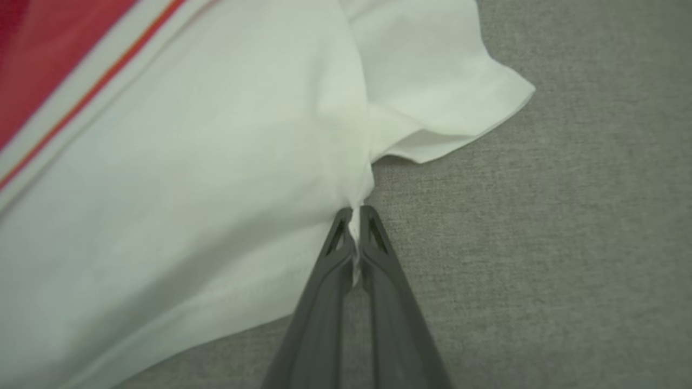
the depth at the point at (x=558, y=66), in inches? 4.5 in.
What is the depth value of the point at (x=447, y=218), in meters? 0.098 m.
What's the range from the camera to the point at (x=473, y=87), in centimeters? 10.8 cm.
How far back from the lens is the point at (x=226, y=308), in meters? 0.091 m.
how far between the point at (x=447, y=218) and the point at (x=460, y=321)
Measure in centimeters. 3.5 cm.
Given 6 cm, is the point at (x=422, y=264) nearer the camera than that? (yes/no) No.
